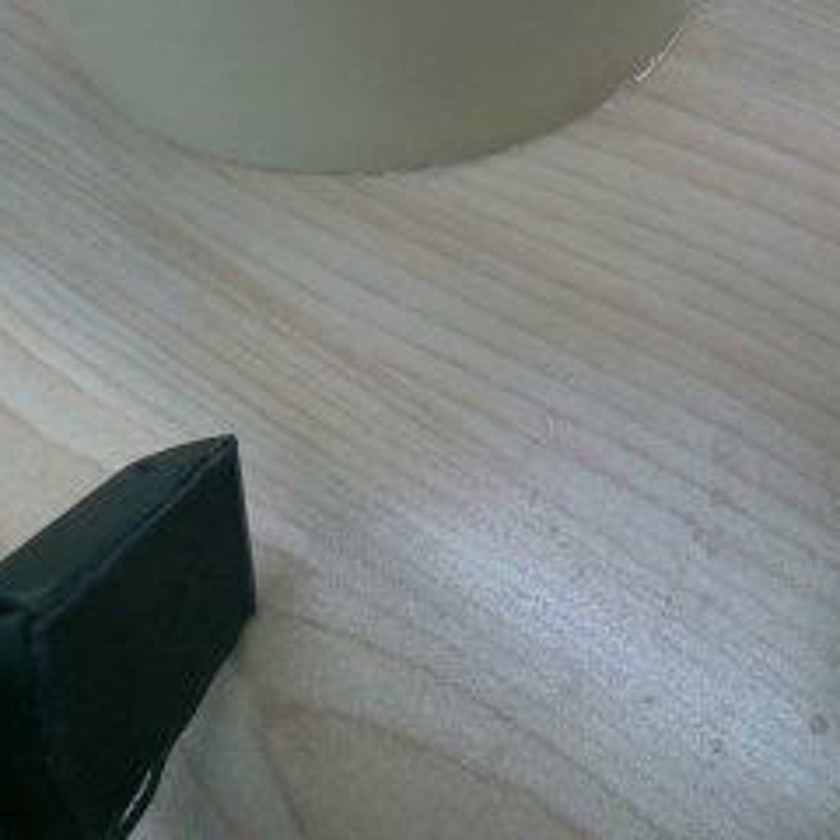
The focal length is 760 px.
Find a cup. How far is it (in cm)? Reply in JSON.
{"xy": [306, 85], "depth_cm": 11.6}
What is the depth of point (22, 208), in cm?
12.9
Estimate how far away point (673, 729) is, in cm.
9.2
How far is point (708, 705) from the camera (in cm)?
9.3
